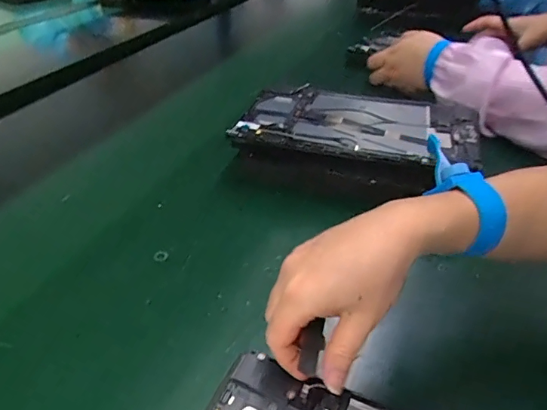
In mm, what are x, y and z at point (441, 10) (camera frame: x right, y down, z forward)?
(359, -416, 960)

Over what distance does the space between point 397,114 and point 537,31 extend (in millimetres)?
388

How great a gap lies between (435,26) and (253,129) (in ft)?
2.49

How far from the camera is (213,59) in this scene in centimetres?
118.8

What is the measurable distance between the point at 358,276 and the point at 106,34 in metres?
1.56

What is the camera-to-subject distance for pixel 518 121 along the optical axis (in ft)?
1.69

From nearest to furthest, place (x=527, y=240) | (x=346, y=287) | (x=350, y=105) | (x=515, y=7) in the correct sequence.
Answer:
(x=346, y=287) < (x=527, y=240) < (x=350, y=105) < (x=515, y=7)

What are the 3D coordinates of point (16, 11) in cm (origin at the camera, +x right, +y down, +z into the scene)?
(-70.2, -53.0, 123.1)

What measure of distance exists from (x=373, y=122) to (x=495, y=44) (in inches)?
8.04

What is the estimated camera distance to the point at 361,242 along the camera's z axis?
0.23 meters

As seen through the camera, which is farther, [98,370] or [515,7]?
[515,7]

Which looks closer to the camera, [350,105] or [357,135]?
[357,135]

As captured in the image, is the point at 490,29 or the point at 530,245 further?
the point at 490,29

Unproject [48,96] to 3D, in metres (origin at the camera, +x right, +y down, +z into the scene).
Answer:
(-0.367, -0.177, 0.735)

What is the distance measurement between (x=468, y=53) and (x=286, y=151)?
0.925 ft

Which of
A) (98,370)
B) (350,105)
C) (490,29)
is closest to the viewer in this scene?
(98,370)

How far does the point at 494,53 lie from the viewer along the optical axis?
1.759 ft

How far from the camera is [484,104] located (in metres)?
0.54

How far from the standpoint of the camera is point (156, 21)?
1.23 meters

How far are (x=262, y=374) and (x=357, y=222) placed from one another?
4.18 inches

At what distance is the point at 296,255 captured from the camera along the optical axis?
0.828 ft

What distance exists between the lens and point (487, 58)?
53.8 centimetres

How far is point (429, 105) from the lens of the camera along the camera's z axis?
0.51m
